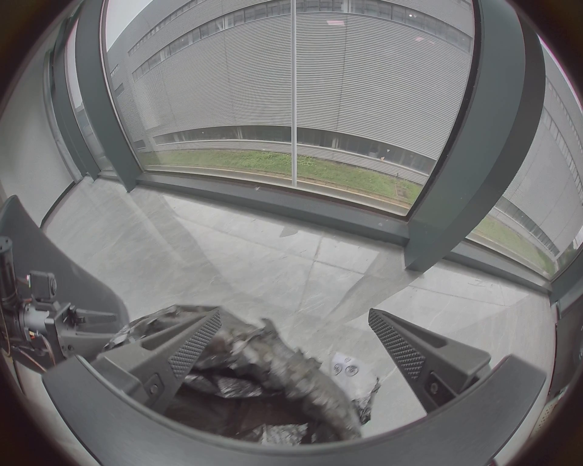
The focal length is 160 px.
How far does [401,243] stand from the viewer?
0.423 m

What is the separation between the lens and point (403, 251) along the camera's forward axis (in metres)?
0.426

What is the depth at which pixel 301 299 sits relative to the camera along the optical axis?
35.7 centimetres

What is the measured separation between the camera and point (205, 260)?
42.3 cm

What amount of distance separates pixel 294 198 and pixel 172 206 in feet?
1.761

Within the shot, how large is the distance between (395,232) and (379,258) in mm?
92

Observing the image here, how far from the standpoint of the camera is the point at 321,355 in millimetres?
275

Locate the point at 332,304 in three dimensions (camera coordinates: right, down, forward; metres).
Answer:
(0.098, 0.171, 0.347)

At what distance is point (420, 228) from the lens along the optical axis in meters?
0.368

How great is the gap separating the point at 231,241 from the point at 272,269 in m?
0.164

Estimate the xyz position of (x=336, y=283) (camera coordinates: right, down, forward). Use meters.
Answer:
(0.114, 0.129, 0.381)

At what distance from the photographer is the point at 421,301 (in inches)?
12.95

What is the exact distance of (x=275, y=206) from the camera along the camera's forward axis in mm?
516

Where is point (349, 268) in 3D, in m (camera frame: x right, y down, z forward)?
(0.157, 0.096, 0.407)

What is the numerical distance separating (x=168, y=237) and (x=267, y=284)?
0.408 meters

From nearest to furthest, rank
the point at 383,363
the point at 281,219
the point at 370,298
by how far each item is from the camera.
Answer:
the point at 383,363, the point at 370,298, the point at 281,219

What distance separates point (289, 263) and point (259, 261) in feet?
0.273

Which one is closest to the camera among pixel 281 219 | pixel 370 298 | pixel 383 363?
pixel 383 363

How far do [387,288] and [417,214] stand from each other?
0.798 ft

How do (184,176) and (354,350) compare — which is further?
(184,176)

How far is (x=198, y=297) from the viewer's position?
354mm

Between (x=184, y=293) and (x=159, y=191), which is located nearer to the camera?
(x=184, y=293)

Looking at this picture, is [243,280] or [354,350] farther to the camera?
[243,280]
